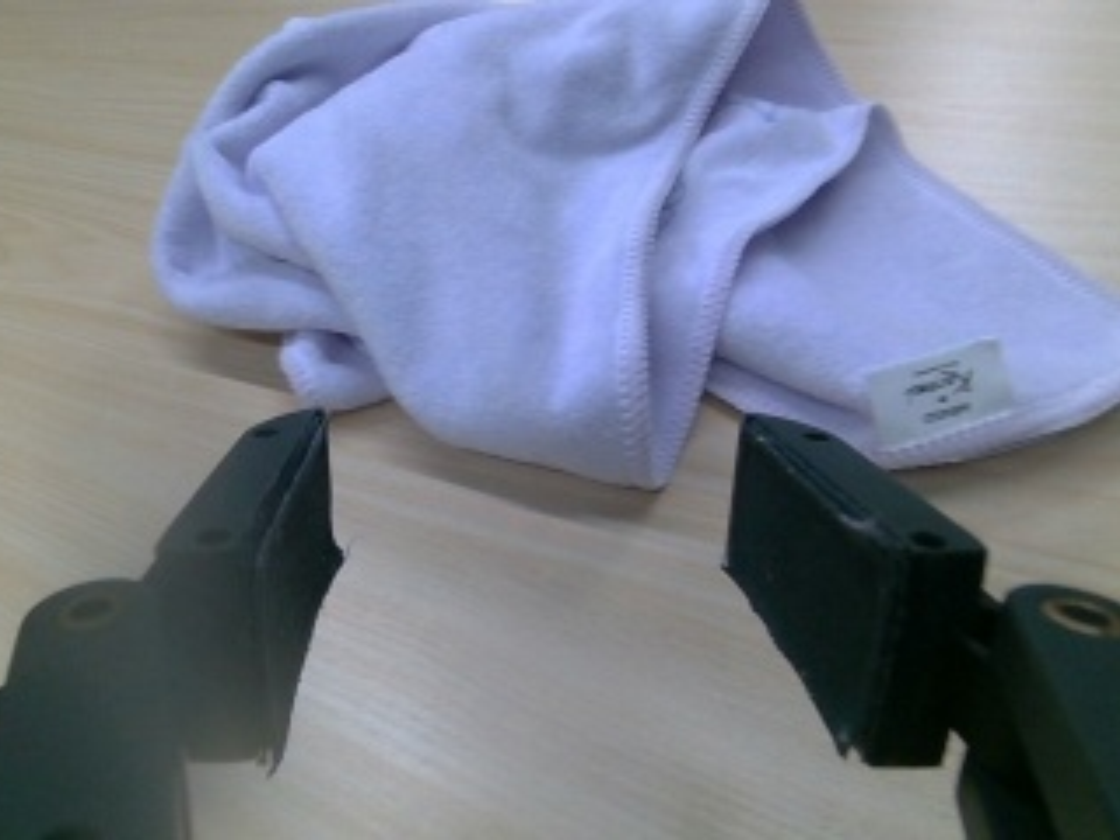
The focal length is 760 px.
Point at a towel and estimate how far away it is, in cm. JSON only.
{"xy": [565, 225], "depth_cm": 19.7}
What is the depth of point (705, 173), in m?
0.215
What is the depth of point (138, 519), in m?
0.201
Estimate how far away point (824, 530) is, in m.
0.079
